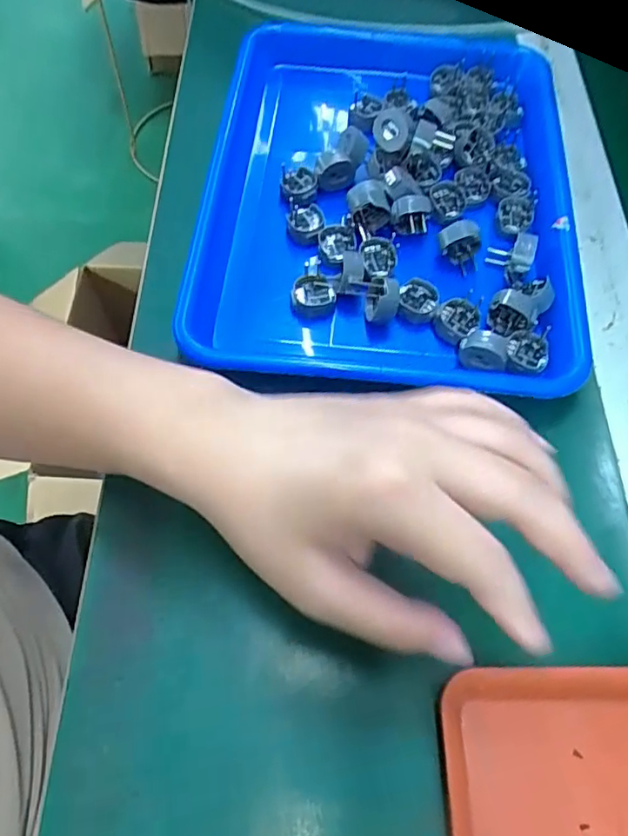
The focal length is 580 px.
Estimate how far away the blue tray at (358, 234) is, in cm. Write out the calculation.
Edge pixels: (172, 322), (587, 322)
Real span ~ 30.0 cm
Span in the image = 587 - 172 = 415 px
Depth = focal length * real span / span in the image = 580 * 30.0 / 415 = 41.9 cm
